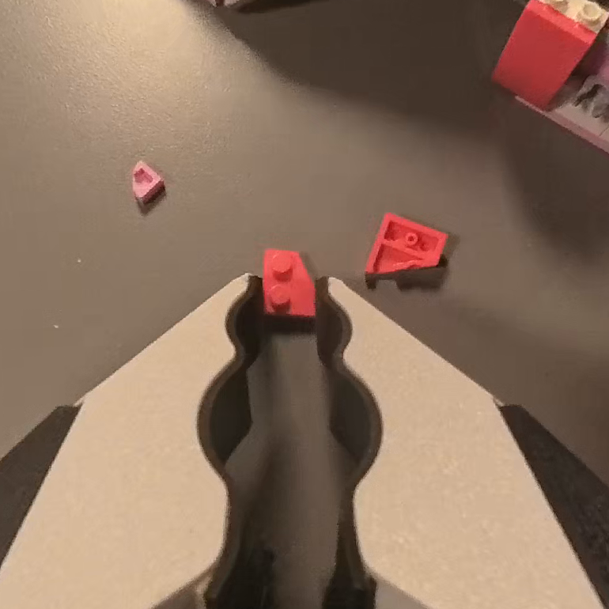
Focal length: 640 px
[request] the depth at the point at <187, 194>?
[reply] 6.4 in
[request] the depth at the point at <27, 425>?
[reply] 5.6 in
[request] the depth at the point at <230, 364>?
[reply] 4.1 in
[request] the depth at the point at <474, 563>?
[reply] 2.8 in
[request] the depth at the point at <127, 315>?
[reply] 6.0 in
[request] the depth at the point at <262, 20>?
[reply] 7.1 in
